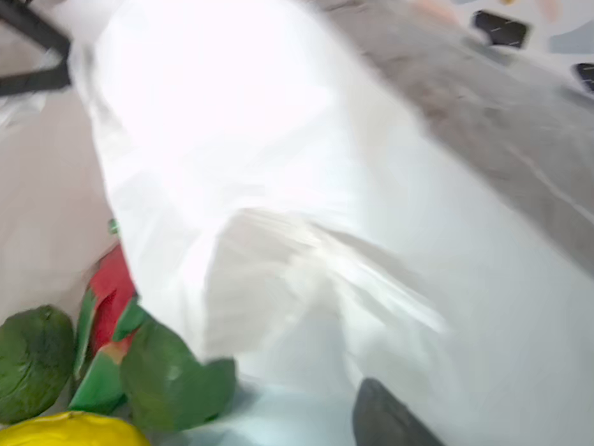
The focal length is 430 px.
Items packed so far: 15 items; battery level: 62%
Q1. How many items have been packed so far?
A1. 15 items

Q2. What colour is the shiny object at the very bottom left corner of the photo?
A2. It is yellow.

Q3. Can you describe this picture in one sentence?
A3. A blurry close-up shows a crumpled white sheet or bag on a grey surface, with green, red and yellow objects at the lower left and dark gripper parts at the edges.

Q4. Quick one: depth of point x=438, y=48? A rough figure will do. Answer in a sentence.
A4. The distance between the lens and point x=438, y=48 is 52 cm.

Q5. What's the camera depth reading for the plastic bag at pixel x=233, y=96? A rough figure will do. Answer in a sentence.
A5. Along the camera's viewing axis, the plastic bag at pixel x=233, y=96 is 15 cm out.

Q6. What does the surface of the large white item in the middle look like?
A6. It is creased and crumpled, with folds near the centre.

